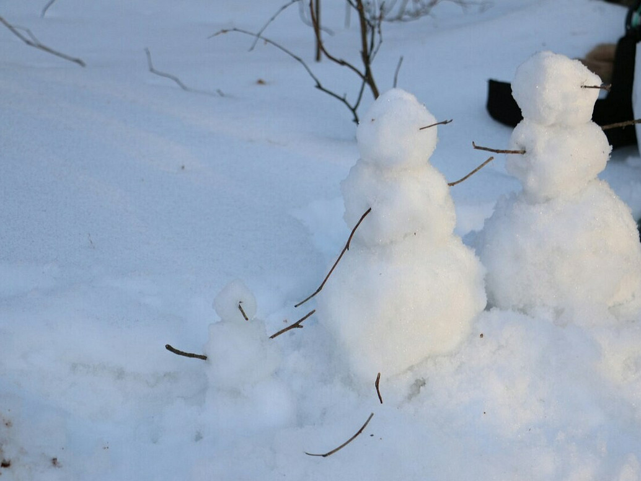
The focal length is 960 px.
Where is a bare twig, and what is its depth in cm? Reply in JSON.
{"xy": [304, 64], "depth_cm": 168.8}
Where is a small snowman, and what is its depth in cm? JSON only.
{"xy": [400, 250], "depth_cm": 112.1}
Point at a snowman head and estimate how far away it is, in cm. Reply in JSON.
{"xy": [555, 90], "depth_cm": 115.8}
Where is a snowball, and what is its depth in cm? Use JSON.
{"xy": [563, 255], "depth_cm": 119.6}
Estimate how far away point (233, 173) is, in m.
1.56
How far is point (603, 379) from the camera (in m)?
1.14
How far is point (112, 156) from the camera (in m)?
1.53
